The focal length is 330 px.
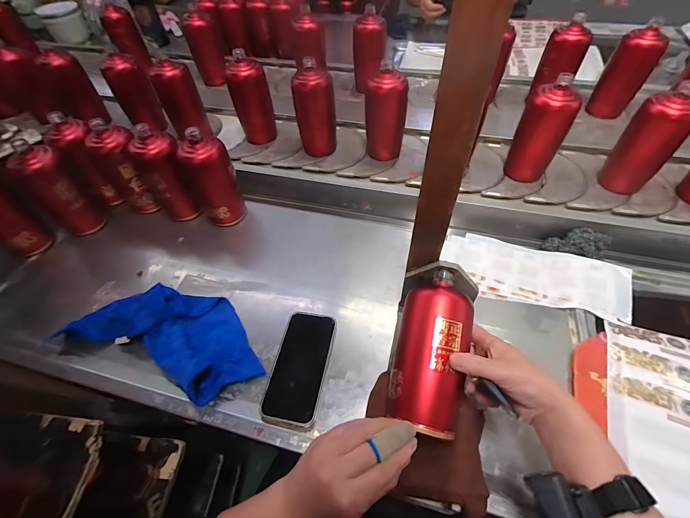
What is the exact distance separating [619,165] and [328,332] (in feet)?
1.991

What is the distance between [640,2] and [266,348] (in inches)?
91.88

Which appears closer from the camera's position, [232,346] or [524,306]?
[232,346]

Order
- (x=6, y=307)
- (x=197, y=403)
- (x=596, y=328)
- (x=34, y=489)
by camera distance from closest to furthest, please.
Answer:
(x=34, y=489) → (x=197, y=403) → (x=596, y=328) → (x=6, y=307)

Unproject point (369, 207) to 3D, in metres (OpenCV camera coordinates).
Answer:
(0.052, -0.107, 0.690)

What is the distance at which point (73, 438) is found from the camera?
0.390 m

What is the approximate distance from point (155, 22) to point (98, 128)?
867 mm

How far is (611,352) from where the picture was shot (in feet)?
1.523

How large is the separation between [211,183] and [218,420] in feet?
1.252

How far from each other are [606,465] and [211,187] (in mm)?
639

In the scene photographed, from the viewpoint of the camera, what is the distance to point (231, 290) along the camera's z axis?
21.99 inches

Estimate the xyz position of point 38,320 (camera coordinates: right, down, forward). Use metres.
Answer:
(-0.515, 0.104, 0.556)

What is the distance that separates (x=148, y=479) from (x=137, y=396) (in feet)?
0.533

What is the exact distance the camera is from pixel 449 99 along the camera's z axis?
0.900 ft

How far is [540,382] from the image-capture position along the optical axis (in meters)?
0.341

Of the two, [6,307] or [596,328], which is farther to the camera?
[6,307]

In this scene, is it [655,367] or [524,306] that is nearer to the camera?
[655,367]

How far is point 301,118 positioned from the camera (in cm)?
68.1

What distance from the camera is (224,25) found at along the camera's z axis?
41.82 inches

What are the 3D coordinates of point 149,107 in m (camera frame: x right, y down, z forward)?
(-0.448, -0.347, 0.758)

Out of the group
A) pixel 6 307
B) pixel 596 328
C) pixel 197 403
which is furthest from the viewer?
pixel 6 307

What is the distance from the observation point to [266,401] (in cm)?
43.4

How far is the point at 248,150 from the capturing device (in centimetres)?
73.5
